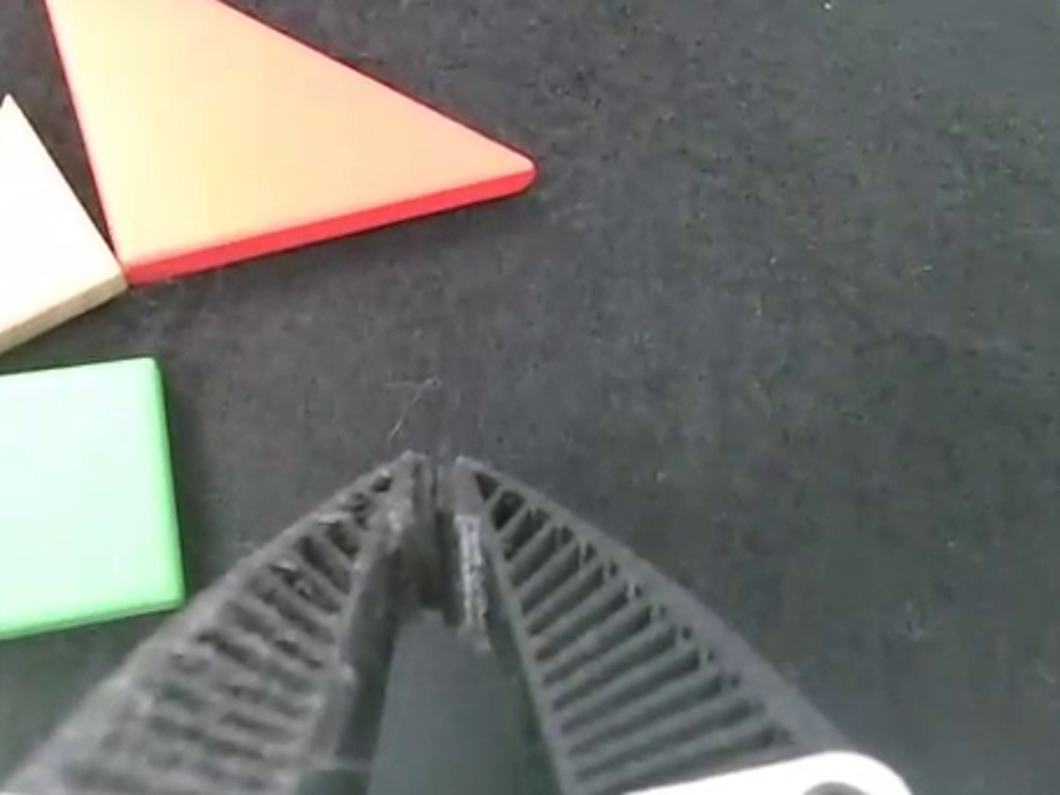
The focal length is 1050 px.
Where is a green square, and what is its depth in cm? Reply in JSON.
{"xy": [31, 503], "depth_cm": 14.2}
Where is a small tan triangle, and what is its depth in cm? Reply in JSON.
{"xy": [8, 252], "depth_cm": 15.5}
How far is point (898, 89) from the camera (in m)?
0.202
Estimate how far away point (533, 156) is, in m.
0.179
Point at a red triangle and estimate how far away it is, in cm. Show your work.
Pixel: (247, 124)
Edge pixels: (159, 279), (285, 33)
Span in the image = sqrt((285 - 159)^2 + (279 - 33)^2) = 276 px
Physical span ≈ 4.7 cm
Distance = focal length * physical span / span in the image = 1050 * 4.7 / 276 = 17.9 cm
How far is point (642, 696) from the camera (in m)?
0.093
